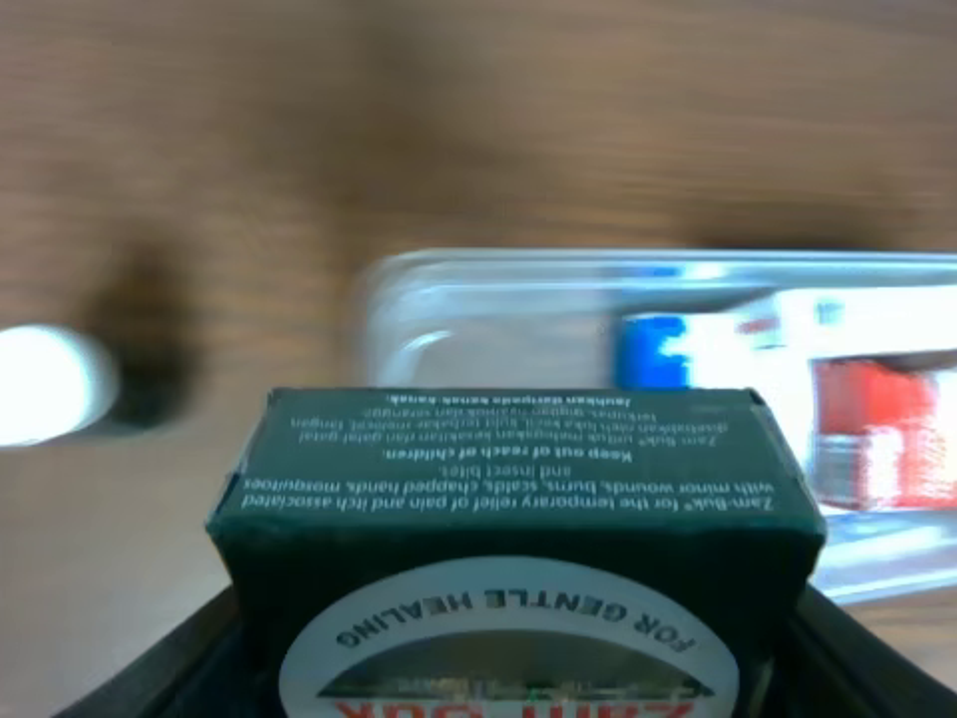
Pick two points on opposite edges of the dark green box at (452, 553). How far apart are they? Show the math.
Real span ≈ 6.0 cm
Edges: (222, 553), (816, 553)
Span in pixels = 816 - 222 = 594 px
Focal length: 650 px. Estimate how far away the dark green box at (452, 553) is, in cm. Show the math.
Depth = focal length · real span / span in pixels = 650 · 6.0 / 594 = 6.6 cm
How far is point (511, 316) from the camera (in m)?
0.319
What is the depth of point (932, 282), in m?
0.290
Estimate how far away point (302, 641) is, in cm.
7.2
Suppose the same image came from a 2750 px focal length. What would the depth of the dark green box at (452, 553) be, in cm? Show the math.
Depth = focal length · real span / span in pixels = 2750 · 6.0 / 594 = 27.8 cm
